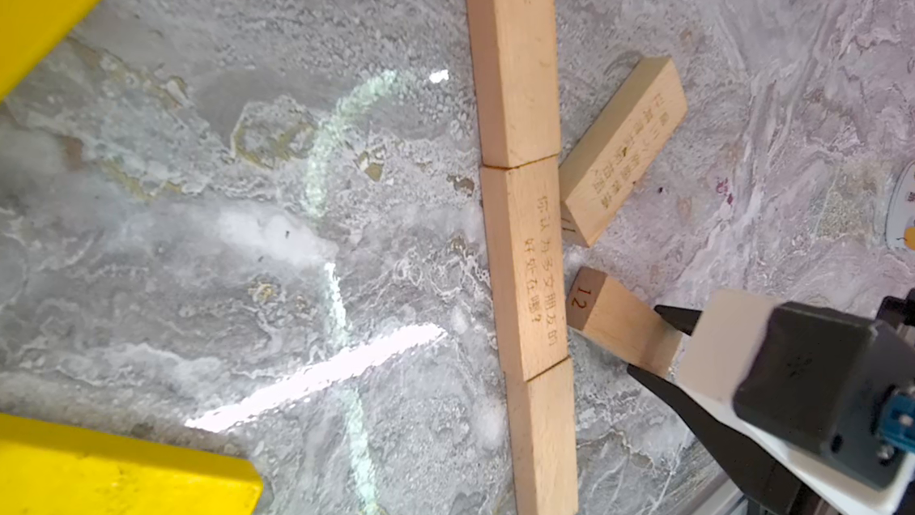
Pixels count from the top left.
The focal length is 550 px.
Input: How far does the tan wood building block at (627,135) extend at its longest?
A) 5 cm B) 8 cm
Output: B
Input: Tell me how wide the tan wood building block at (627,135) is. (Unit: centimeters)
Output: 3 cm.
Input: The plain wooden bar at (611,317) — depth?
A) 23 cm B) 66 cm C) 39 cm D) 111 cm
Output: A
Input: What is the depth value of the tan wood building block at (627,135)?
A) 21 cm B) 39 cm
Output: A
